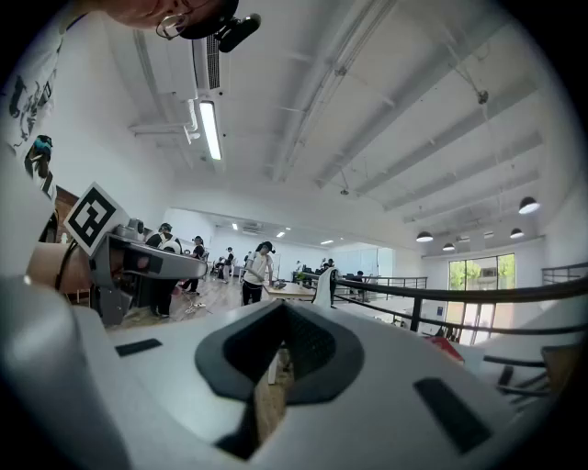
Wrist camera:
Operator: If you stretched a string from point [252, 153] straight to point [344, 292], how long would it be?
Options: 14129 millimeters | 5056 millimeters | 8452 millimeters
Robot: 5056 millimeters
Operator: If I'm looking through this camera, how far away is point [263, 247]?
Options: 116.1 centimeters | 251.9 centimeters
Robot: 251.9 centimeters
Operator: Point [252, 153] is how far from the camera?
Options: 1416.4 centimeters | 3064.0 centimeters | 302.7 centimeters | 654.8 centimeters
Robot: 302.7 centimeters
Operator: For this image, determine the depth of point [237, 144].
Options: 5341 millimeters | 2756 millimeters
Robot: 2756 millimeters
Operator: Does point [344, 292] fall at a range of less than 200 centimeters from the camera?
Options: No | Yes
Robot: No
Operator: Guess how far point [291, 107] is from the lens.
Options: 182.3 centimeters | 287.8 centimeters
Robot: 182.3 centimeters
